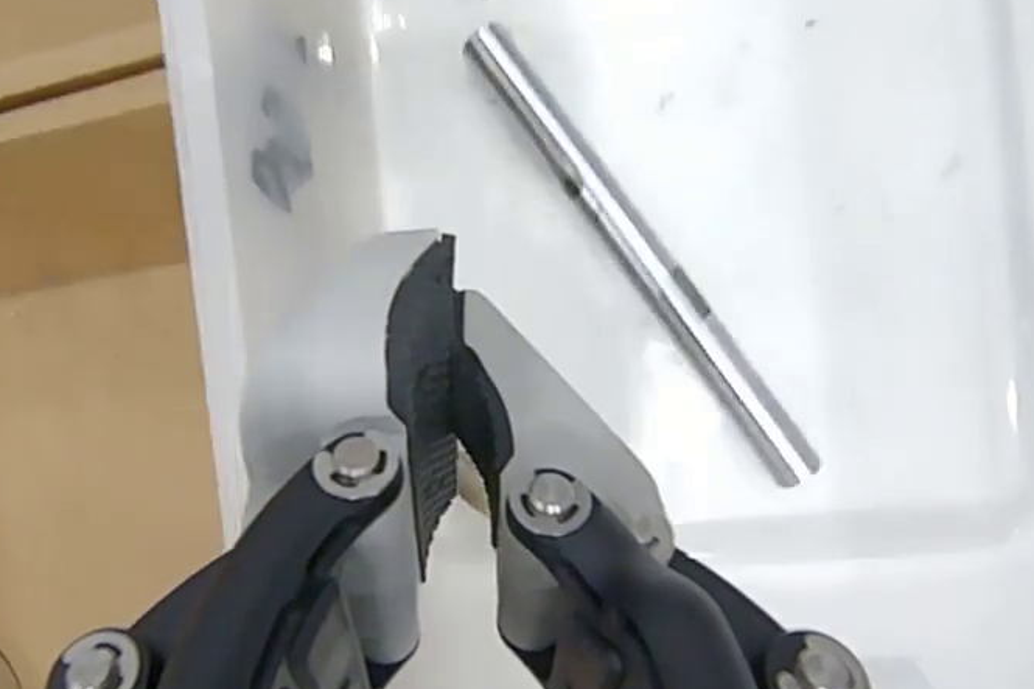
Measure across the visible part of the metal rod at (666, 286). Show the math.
Physical size ~ 15.7 cm
Opposite edges: (480, 29), (805, 478)
Size in pixels = sqrt((805 - 480)**2 + (478 - 29)**2) = 554 px
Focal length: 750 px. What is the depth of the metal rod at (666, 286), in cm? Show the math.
Distance from the camera = focal length * physical size / size in pixels = 750 * 15.7 / 554 = 21.3 cm
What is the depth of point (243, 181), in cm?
14.6
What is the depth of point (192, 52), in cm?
13.7
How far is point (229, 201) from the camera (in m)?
0.140
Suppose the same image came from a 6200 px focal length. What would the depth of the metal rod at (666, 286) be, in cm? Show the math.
Distance from the camera = focal length * physical size / size in pixels = 6200 * 15.7 / 554 = 175.7 cm
